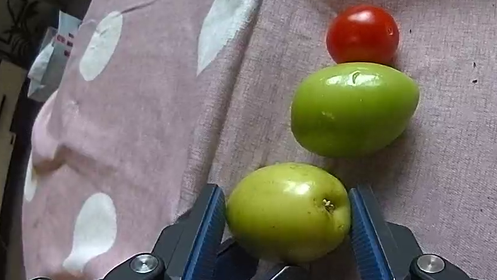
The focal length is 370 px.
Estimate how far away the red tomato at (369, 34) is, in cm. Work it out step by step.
Actual span ≈ 2.8 cm
Opposite edges: (327, 33), (400, 35)
Span in the image = √((400 − 327)² + (35 − 33)²) = 73 px
Depth = focal length × actual span ÷ span in the image = 370 × 2.8 ÷ 73 = 14.2 cm
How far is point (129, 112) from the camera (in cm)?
24.4
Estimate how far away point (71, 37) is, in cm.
81.9
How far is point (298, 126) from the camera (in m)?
0.127
